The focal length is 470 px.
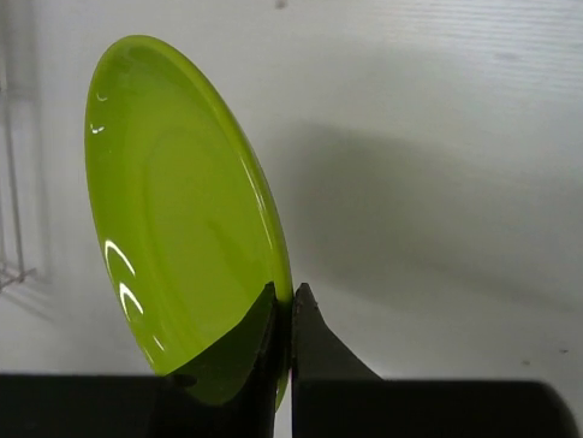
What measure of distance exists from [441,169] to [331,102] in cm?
8.1

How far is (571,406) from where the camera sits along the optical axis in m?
0.258

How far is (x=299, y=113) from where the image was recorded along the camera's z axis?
313 millimetres

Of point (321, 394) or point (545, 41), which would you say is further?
point (545, 41)

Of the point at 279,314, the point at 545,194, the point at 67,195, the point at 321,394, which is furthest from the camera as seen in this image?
the point at 67,195

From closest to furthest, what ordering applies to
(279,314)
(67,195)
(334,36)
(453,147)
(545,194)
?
(279,314)
(545,194)
(453,147)
(334,36)
(67,195)

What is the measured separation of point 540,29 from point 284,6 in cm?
15.2

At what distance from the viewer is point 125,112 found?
204 millimetres

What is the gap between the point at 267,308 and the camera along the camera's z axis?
11.9 cm

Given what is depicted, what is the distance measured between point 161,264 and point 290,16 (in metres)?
0.180

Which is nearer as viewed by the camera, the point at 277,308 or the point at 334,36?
the point at 277,308

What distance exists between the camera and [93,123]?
0.692 ft

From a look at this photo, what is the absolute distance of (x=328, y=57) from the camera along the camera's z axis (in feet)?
0.966

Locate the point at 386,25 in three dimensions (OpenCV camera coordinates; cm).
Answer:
(5.5, -11.0, 27.2)

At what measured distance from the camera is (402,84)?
10.80 inches

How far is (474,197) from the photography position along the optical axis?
26.5 cm

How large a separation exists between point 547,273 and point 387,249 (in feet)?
0.306

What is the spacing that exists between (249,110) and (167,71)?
16.4 cm

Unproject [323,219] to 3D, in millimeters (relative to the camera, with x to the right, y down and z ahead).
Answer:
(22, 1, 320)

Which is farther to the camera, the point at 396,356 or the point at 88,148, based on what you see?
the point at 396,356

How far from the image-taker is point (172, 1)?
350mm

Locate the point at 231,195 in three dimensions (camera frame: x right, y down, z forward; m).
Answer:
(-0.023, -0.009, 0.181)

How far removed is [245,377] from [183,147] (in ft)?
0.442
